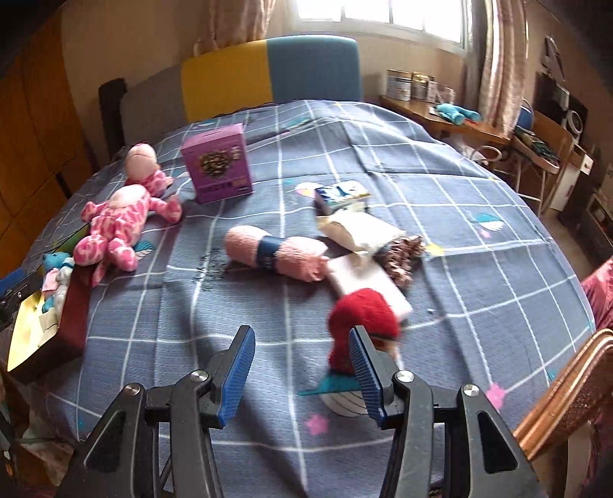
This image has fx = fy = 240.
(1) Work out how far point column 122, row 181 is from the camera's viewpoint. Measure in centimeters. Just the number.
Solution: 54.1
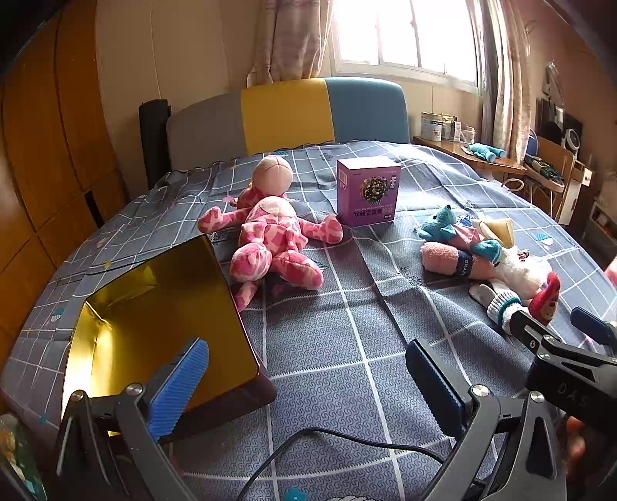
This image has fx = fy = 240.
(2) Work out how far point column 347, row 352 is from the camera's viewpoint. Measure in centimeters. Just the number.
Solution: 23.6
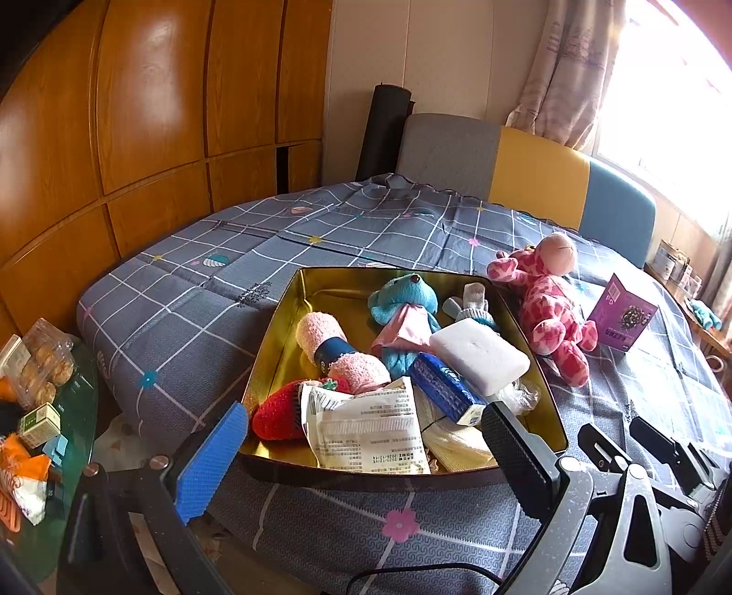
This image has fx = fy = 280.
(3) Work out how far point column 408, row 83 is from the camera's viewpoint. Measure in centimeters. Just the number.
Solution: 94.7
